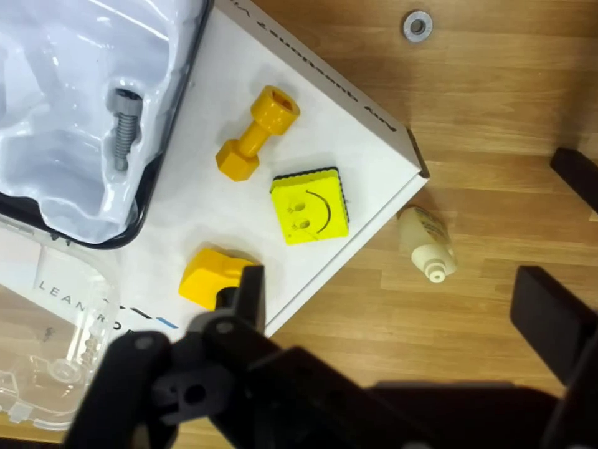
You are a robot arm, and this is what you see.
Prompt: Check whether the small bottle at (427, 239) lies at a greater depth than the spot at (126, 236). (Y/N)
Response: Y

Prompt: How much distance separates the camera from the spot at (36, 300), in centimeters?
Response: 43.2 cm

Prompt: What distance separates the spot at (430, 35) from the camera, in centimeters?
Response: 39.0 cm

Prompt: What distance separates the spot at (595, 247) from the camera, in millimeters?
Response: 476 mm

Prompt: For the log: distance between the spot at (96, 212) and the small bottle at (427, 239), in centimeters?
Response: 27.9 cm

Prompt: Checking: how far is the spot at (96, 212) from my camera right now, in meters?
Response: 0.328 m

